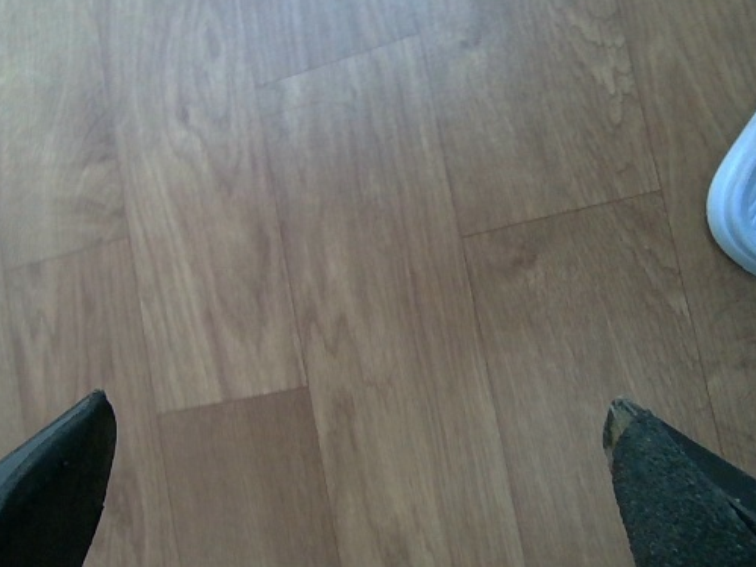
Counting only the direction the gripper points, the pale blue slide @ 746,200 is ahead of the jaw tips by 7.8 inches.
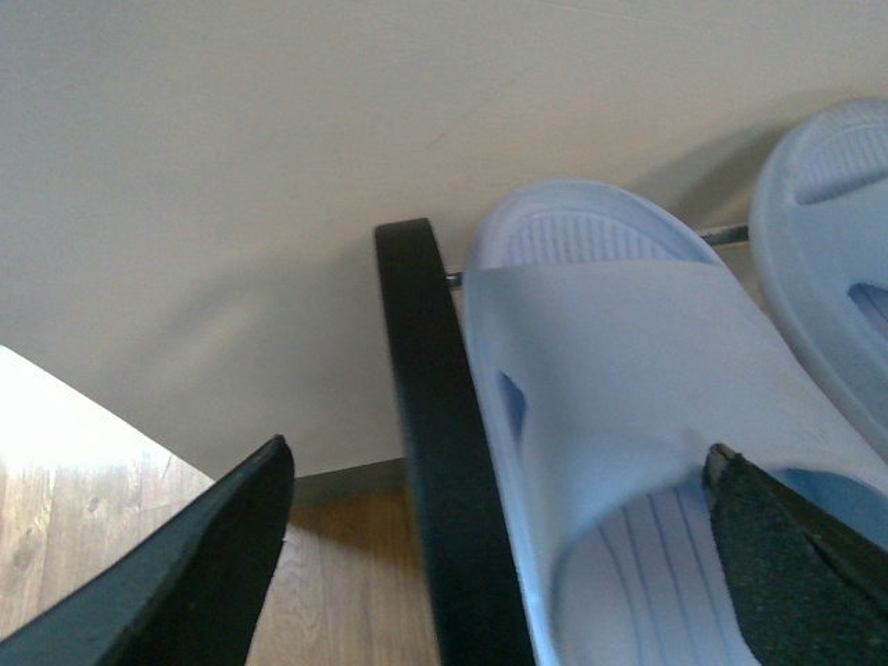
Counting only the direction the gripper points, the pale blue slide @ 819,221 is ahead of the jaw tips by 4.2 inches.
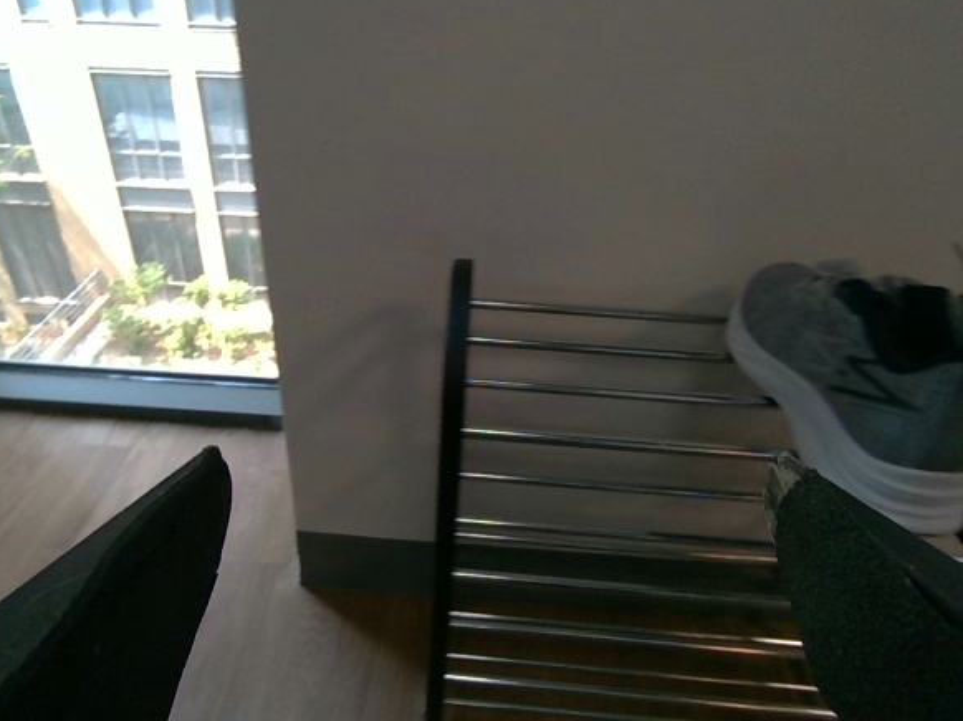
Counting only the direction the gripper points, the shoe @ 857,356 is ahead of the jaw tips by 9.1 inches.
